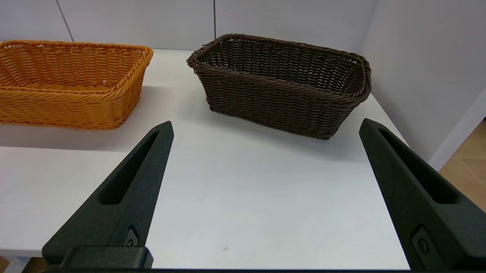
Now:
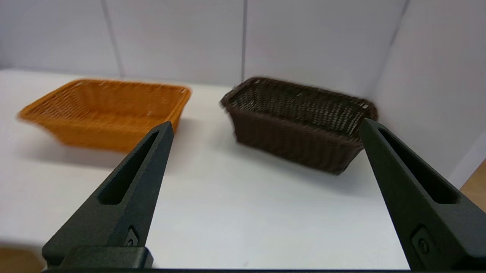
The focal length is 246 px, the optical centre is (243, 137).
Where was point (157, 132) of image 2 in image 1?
on the gripper
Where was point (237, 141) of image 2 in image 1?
[211, 108]
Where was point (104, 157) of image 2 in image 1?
[47, 134]
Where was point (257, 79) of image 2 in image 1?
[232, 36]
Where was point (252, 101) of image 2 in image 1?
[226, 63]
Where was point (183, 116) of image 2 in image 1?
[145, 84]
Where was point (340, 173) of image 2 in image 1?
[330, 137]
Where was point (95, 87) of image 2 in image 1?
[33, 49]
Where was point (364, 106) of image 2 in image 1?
[354, 61]
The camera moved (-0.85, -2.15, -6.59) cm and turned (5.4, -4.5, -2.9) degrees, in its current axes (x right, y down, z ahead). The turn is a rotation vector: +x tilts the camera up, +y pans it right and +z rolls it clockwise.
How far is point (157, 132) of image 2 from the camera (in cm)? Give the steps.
Same point in image 1: it moves with the camera, so can't triangulate
Depth ≈ 11.2 cm
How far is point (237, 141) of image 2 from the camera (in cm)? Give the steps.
Same point in image 1: (211, 108)
Lens distortion: small
Corrected for the turn = (211, 108) rotated by (-5.4, 4.5, 2.9) degrees = (232, 130)
Parallax in y = 130 - 141 = -11 px
Pixels from centre = 130 - 137 = -7 px
Depth = (focal length * move down - pixels from centre * move ahead) / parallax = (246 * (-2.15) - (-7) * (-6.59)) / (-11) = (-528.9 - 46.13) / (-11) = -575.03 / (-11) = 52.3 cm
